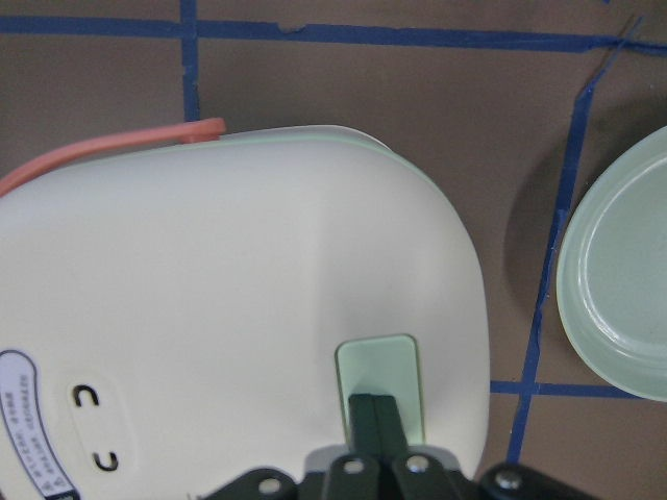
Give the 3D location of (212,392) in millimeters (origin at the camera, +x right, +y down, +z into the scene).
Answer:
(-42, 47, 157)

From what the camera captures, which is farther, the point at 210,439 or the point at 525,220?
the point at 525,220

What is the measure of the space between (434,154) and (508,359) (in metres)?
0.16

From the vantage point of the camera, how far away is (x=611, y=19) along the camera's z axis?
11.15 inches

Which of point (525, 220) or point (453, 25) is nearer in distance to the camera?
point (453, 25)

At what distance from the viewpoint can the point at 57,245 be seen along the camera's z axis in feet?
0.48

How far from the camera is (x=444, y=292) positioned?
0.15 metres

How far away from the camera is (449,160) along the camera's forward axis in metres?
0.31

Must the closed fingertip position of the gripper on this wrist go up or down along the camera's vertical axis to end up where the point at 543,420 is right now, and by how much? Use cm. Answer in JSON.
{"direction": "down", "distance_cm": 7.3}

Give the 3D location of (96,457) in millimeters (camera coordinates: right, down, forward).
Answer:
(-84, 73, 165)

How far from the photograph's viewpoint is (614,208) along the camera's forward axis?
0.31 m

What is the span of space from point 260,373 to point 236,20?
22.5 cm

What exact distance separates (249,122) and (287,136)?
158 millimetres

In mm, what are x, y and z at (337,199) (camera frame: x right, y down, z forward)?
(-1, -14, 144)

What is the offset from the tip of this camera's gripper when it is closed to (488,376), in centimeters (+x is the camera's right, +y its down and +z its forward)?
(3.9, -1.7, 0.1)

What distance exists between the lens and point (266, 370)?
0.15m

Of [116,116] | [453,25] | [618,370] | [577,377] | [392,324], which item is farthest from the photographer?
[577,377]

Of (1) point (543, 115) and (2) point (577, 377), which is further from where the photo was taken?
(2) point (577, 377)

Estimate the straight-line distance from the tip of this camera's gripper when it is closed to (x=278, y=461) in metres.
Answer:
0.03

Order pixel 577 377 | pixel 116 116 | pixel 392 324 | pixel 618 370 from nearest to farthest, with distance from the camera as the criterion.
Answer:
pixel 392 324 < pixel 116 116 < pixel 618 370 < pixel 577 377

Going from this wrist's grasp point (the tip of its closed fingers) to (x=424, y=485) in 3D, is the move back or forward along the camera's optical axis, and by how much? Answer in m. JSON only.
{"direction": "back", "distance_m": 0.054}

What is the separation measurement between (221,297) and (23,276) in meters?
0.06

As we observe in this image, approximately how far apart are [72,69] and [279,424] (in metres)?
0.27

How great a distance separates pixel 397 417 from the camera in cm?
14.1

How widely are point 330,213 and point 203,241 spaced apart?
0.04 m

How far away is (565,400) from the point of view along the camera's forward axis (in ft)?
1.19

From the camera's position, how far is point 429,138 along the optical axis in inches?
12.08
